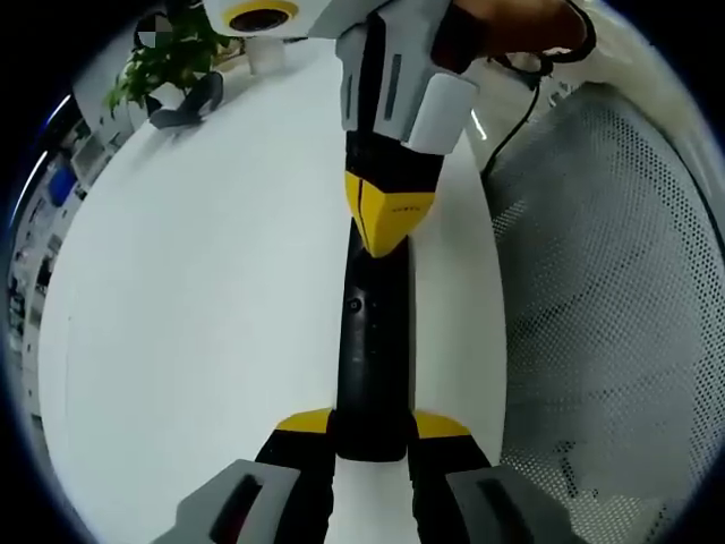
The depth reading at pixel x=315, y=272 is 153 millimeters.
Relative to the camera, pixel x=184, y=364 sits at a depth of 128 millimeters.
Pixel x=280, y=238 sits 163 millimeters from the camera.
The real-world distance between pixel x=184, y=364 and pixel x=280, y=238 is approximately 121 millimeters.
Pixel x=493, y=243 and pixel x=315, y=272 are 126 millimeters apart.
